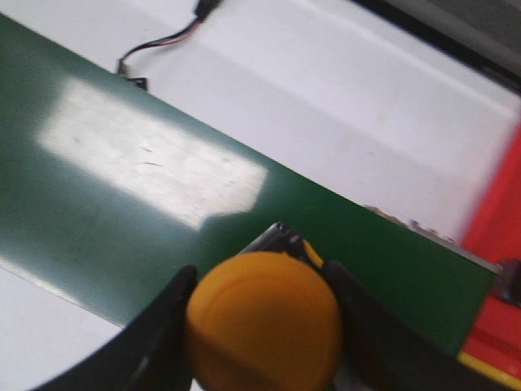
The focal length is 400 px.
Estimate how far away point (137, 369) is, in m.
0.066
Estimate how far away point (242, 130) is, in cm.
35.2
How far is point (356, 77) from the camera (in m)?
0.365
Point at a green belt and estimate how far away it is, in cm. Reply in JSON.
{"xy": [163, 213], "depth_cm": 27.2}
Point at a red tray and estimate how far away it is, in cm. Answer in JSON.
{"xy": [498, 243], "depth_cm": 35.6}
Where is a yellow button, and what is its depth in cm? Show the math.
Location: (263, 322)
Edge pixels: (186, 321), (341, 321)
Size in the image = 341 − 186 = 155 px
Real size ≈ 3.3 cm
Distance from the camera = focal length × real size ÷ size in the image = 400 × 3.3 ÷ 155 = 8.5 cm
